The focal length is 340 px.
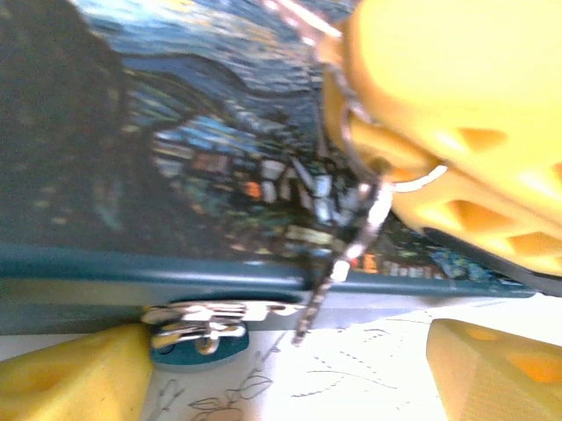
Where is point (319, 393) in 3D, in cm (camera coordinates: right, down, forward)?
(1.3, 6.6, 12.4)

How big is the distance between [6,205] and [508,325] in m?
0.240

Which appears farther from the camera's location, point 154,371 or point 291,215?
point 154,371

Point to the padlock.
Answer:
[198, 322]

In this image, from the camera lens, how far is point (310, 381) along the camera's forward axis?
12.4 cm

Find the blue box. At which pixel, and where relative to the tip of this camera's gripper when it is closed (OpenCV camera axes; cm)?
(176, 158), offset (-1.6, -4.2, -4.7)

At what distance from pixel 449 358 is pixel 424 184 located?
2.25 inches

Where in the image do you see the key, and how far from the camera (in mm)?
(338, 267), 51 mm

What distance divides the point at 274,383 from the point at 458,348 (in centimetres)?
6.5

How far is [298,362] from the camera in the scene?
0.408 feet

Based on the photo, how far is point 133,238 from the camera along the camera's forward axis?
39 millimetres

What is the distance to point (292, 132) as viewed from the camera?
0.201 ft

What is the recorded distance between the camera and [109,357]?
0.238 feet

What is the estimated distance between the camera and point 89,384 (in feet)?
0.214

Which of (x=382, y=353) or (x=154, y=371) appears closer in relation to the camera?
(x=154, y=371)

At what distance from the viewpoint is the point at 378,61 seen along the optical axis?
37 mm

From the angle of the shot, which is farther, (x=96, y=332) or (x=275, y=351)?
(x=275, y=351)

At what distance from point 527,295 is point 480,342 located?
0.053ft

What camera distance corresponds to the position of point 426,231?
0.065m

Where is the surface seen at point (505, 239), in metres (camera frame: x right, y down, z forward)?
(0.040, 0.005, 0.061)
